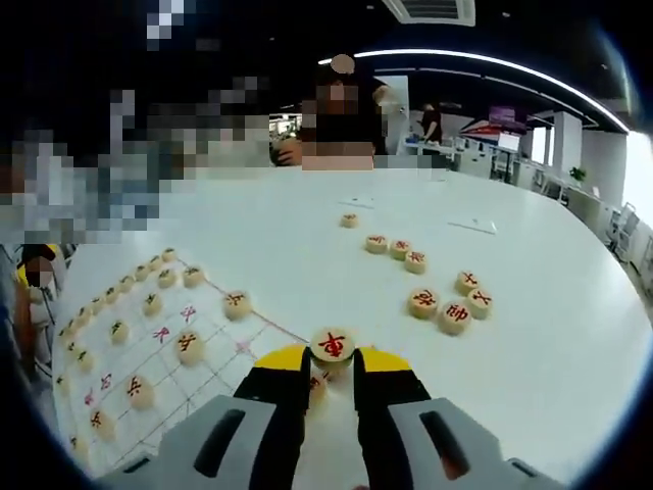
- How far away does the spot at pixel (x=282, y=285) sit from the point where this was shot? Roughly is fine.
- 8 in
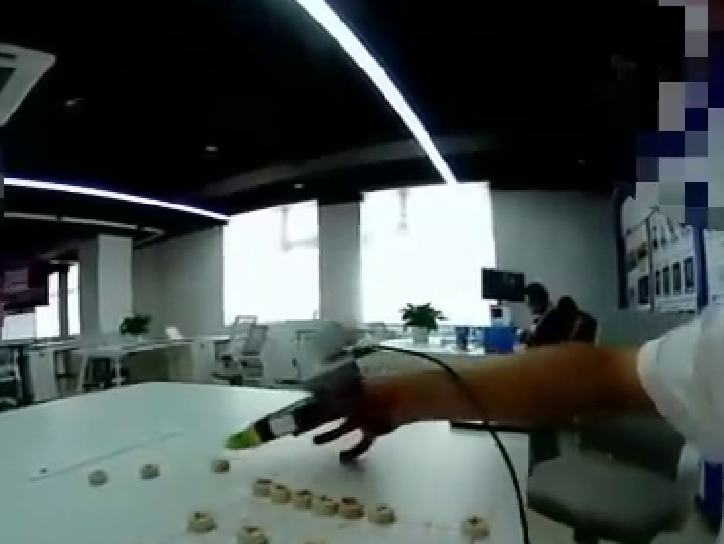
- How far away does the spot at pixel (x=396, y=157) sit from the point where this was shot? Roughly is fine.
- 170 in
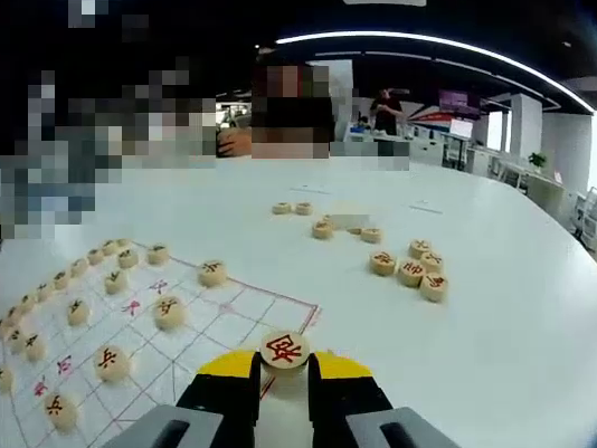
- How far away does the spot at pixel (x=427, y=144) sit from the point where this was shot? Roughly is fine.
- 99 in
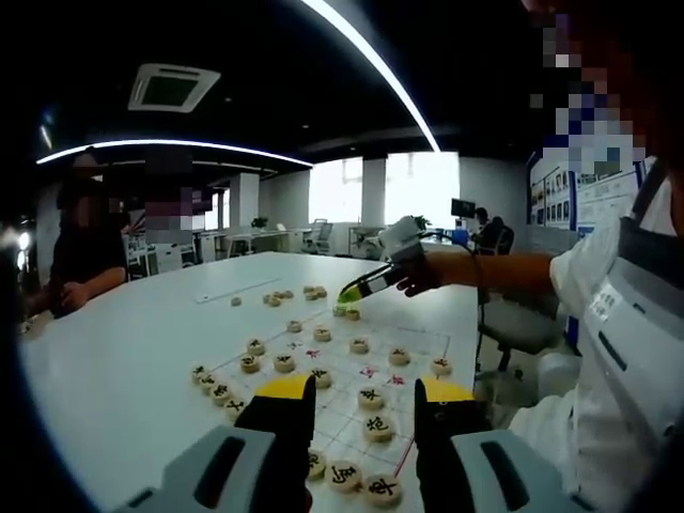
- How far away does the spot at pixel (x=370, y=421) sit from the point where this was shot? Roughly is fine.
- 7 in
